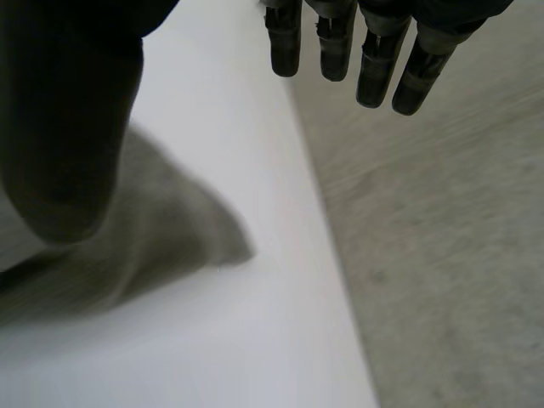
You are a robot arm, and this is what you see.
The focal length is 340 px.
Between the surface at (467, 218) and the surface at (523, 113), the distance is 187mm.
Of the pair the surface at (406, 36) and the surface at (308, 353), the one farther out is the surface at (406, 36).
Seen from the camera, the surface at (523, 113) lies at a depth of 531mm.
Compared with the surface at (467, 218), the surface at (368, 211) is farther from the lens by 103mm.
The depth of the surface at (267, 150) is 609mm.
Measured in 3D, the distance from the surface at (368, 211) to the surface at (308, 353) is 297mm.
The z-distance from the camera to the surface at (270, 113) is 681mm.
